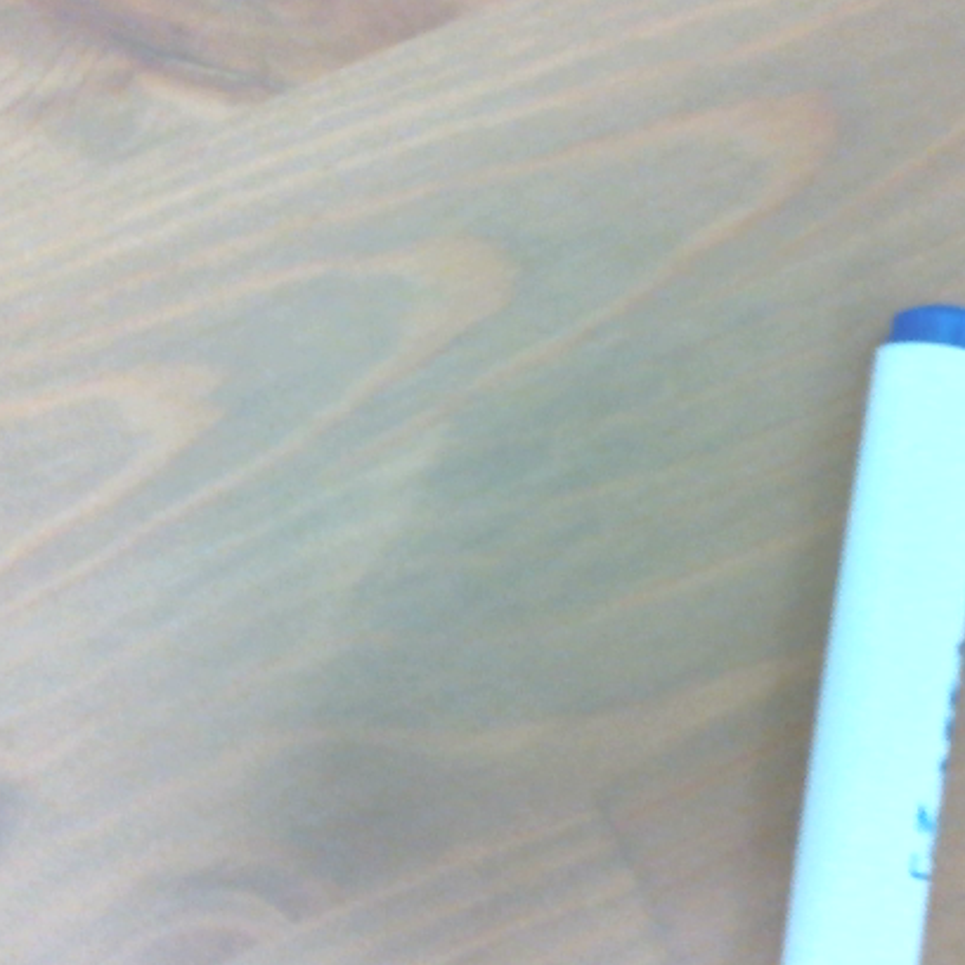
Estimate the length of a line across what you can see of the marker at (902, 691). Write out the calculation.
True size: about 1.5 cm
Opposite edges: (821, 680), (954, 699)
Size in pixels = sqrt((954 - 821)^2 + (699 - 680)^2) = 134 px
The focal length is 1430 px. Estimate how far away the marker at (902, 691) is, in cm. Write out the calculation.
Depth = focal length * true size / size in pixels = 1430 * 1.5 / 134 = 16.0 cm
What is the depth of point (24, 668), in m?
0.168
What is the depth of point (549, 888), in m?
0.168
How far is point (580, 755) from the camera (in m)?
0.170
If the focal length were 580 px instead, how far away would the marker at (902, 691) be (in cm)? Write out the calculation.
Depth = focal length * true size / size in pixels = 580 * 1.5 / 134 = 6.5 cm
